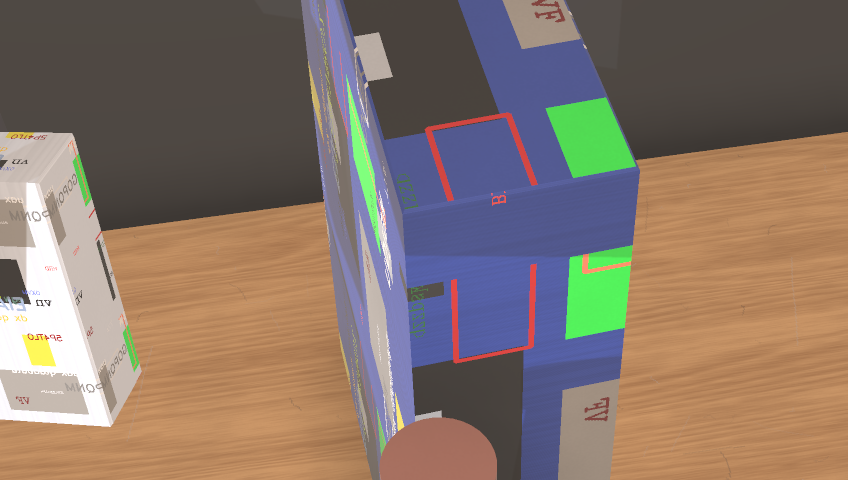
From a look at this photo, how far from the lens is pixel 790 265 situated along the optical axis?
755 mm

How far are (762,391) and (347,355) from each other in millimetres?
182

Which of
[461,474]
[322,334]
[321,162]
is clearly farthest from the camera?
[322,334]

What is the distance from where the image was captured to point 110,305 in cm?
48.6

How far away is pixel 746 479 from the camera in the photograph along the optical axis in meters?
0.678

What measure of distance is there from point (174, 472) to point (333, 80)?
248mm

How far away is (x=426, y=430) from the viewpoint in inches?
16.54

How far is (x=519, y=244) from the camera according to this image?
0.406m

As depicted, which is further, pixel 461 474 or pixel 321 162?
pixel 321 162

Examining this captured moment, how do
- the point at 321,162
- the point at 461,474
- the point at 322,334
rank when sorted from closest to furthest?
1. the point at 461,474
2. the point at 321,162
3. the point at 322,334

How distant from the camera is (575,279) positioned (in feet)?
1.381

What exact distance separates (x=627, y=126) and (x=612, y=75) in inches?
1.46

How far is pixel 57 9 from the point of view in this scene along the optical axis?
2.290 ft

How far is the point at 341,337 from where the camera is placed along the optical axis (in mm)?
710

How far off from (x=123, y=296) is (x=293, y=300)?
80mm

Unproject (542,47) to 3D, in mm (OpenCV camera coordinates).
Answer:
(31, -50, 425)

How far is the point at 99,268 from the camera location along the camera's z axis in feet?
1.570

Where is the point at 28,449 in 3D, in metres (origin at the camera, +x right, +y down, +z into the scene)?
(-0.171, 0.090, 0.700)

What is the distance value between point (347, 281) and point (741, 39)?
10.50 inches

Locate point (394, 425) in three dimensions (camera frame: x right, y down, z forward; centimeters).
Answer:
(-0.9, 6.0, 52.2)

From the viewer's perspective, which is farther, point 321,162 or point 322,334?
point 322,334

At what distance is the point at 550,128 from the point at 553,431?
0.350 ft

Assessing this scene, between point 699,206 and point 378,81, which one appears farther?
point 699,206
